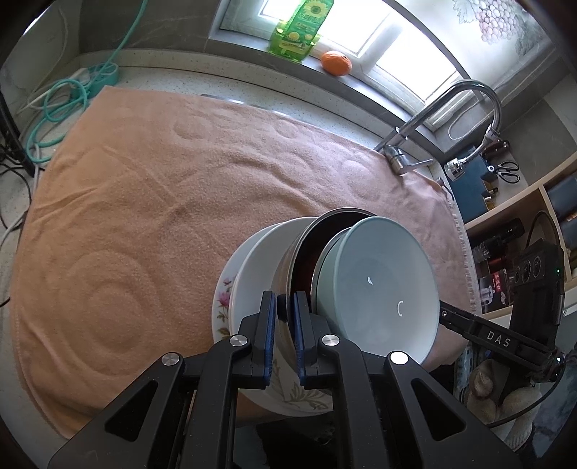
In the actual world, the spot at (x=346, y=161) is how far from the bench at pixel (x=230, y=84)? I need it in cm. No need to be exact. 30 centimetres
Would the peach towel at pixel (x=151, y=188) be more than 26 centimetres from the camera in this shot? no
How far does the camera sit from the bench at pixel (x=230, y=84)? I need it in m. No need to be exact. 0.38 metres
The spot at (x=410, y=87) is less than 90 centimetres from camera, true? yes
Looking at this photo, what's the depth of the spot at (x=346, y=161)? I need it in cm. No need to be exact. 37 centimetres
